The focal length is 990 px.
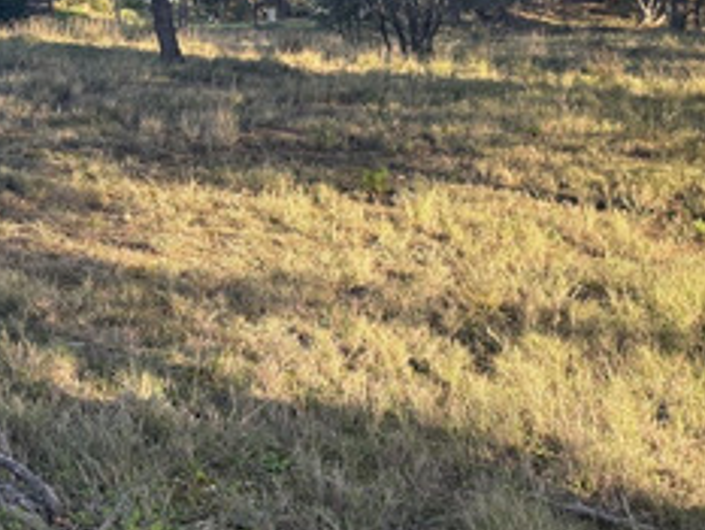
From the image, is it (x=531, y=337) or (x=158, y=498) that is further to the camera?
(x=531, y=337)

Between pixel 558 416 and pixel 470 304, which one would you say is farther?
pixel 470 304

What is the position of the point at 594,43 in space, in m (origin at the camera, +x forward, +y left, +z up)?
(27.07, -6.12, 5.88)

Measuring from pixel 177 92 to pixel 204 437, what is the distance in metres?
10.9

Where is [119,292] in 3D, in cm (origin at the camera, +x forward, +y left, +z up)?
(590, 143, -16)

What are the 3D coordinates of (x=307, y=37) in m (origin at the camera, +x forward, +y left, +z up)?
(27.55, 1.37, 6.41)

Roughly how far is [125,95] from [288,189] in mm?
5833

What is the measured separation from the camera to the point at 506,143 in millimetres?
11485

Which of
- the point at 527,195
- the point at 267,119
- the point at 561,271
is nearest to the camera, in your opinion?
the point at 561,271

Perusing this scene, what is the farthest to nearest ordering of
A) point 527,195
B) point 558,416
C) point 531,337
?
point 527,195
point 531,337
point 558,416

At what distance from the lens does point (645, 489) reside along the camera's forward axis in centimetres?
391

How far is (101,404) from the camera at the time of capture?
13.8 ft

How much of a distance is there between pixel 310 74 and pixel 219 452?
14.0 m

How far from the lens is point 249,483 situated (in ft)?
12.2

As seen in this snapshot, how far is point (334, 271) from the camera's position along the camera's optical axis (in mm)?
6704

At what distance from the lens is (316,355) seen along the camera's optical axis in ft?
16.7

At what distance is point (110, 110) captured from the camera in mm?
12602

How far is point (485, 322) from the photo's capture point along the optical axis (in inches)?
233

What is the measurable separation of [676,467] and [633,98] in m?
11.1

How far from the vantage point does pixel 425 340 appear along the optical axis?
546cm

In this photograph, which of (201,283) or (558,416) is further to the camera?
(201,283)

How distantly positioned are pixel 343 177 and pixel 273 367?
5138 mm

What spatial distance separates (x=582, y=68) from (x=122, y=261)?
14220mm
